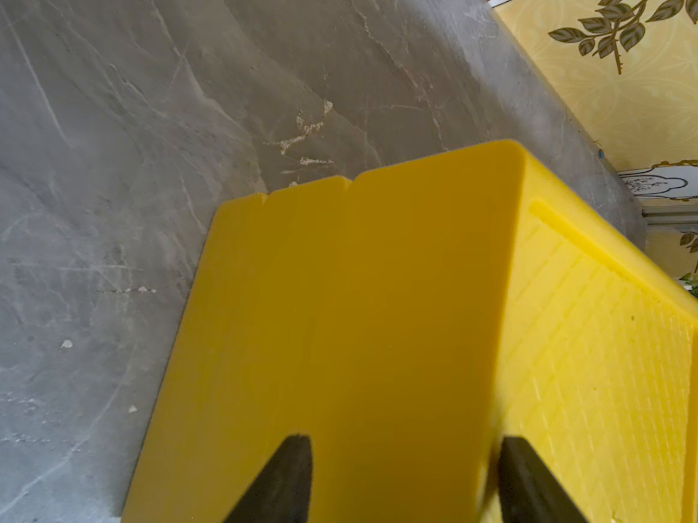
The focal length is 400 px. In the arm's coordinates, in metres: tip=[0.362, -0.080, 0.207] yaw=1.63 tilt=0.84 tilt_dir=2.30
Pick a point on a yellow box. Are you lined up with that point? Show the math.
Yellow box: pixel (423, 310)
Where the gripper would land if it went straight down: (396, 460)
Gap right in the image ~ 0.006 m
Gap up in the image ~ 0.033 m
Image right, in the arm's axes = (cos(yaw), sin(yaw)) = (cos(1.63), sin(1.63)) = (-0.059, 0.998)
Image up, in the arm's axes = (-sin(yaw), cos(yaw)) = (-0.998, -0.059)
Move = gap right * image right + gap up * image up = 0.006 * (-0.059, 0.998) + 0.033 * (-0.998, -0.059) = (-0.033, 0.004) m
Goal = tip + move = (0.362, -0.080) + (-0.033, 0.004) = (0.329, -0.076) m
Length of the move = sqrt((-0.033)**2 + 0.004**2) = 0.033 m
Lined up (within 0.02 m)? 0.033 >= 0.02, so no
